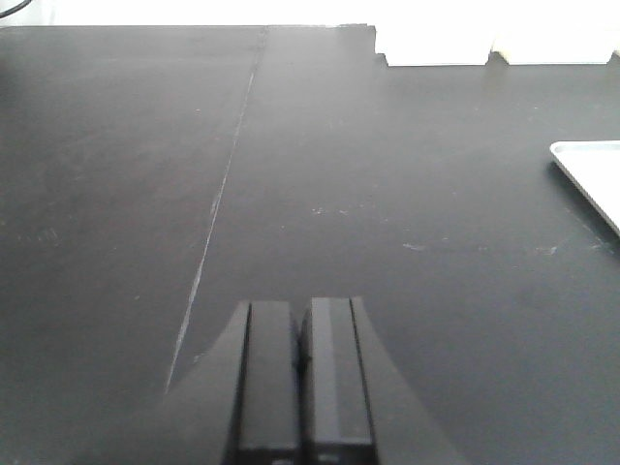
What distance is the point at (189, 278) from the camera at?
31.7 centimeters

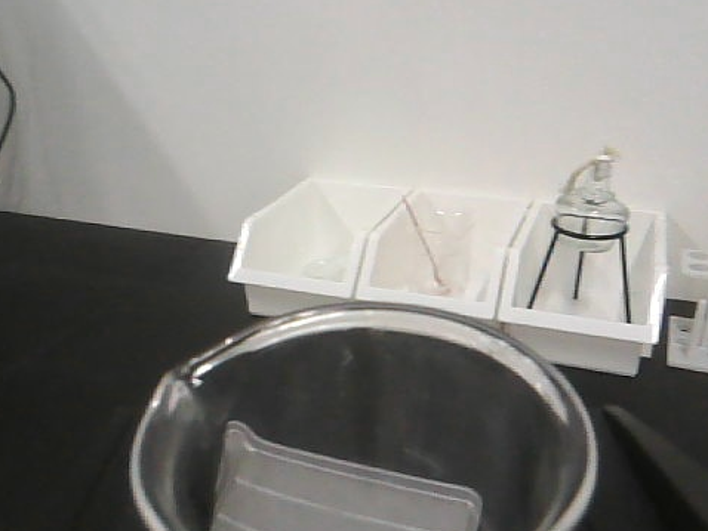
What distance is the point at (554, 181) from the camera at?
91.3 centimeters

